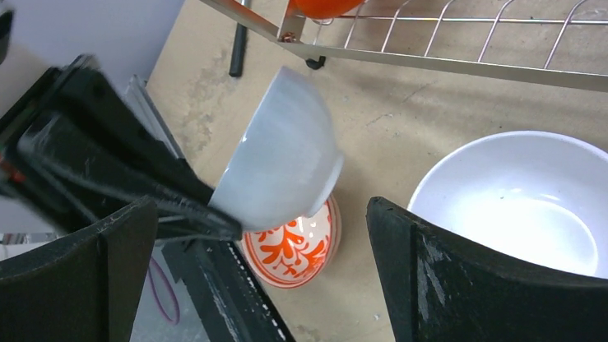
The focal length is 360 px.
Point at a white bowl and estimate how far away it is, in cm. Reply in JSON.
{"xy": [275, 187], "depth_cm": 20.3}
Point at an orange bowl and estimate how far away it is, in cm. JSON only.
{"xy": [289, 251], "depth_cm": 37.1}
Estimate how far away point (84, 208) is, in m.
0.183
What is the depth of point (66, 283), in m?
0.080
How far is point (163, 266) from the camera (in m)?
0.567
